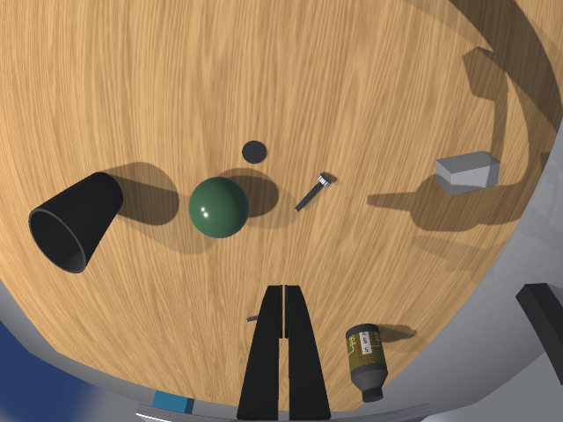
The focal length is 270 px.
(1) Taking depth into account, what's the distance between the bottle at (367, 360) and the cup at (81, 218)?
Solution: Approximately 39.0 cm
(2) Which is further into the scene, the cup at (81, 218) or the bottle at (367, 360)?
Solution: The bottle
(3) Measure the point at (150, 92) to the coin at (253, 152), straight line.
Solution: Approximately 11.4 cm
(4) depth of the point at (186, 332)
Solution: Approximately 42.0 cm
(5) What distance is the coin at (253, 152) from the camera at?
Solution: Approximately 24.0 cm
